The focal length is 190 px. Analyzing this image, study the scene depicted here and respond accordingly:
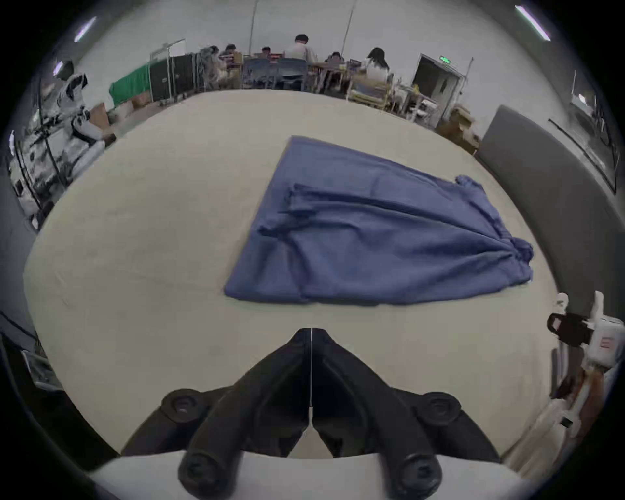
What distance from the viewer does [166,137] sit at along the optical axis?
33.8 cm

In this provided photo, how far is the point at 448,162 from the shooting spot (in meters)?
0.50

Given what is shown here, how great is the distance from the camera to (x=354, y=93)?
1.86 m

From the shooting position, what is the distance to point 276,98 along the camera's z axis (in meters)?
0.64

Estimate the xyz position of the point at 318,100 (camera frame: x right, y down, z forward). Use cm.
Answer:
(2.9, -73.9, 71.2)

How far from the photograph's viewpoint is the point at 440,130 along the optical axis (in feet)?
12.69

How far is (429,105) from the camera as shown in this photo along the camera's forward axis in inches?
101.44

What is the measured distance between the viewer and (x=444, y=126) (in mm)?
3632

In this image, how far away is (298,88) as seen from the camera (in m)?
2.32

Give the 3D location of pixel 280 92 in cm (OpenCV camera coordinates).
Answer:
(-17.7, -87.1, 76.8)

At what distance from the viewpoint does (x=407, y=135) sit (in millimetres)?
569
